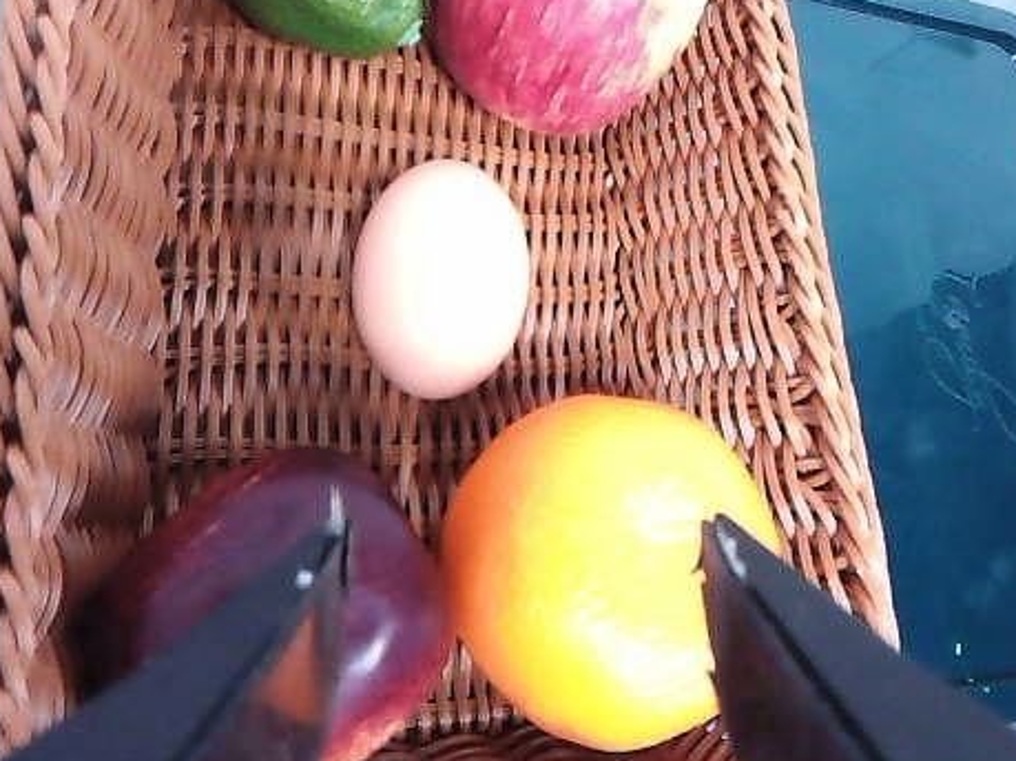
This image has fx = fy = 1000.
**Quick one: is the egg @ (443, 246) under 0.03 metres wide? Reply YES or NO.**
NO

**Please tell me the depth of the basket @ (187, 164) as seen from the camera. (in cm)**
That's 25.9 centimetres.

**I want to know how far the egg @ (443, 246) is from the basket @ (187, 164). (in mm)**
It comes to 74 millimetres.

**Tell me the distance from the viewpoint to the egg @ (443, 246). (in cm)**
Roughly 23.9 centimetres from the viewpoint.

